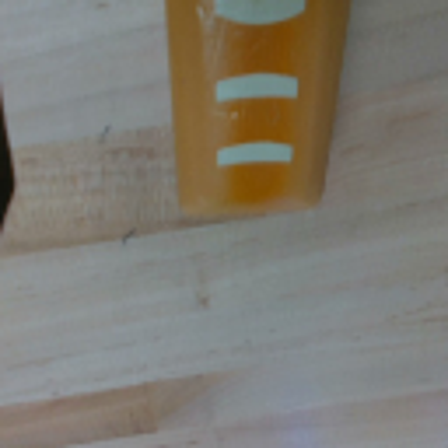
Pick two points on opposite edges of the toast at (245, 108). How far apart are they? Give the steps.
Physical size: about 4.6 cm
Opposite edges: (173, 108), (334, 108)
Apparent size = 334 - 173 = 161 px
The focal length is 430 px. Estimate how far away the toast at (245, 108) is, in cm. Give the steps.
Depth = focal length * physical size / apparent size = 430 * 4.6 / 161 = 12.3 cm
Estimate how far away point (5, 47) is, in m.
0.127
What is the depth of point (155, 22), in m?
0.125
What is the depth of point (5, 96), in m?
0.134
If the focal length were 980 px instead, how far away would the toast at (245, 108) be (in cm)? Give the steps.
Depth = focal length * physical size / apparent size = 980 * 4.6 / 161 = 28.0 cm
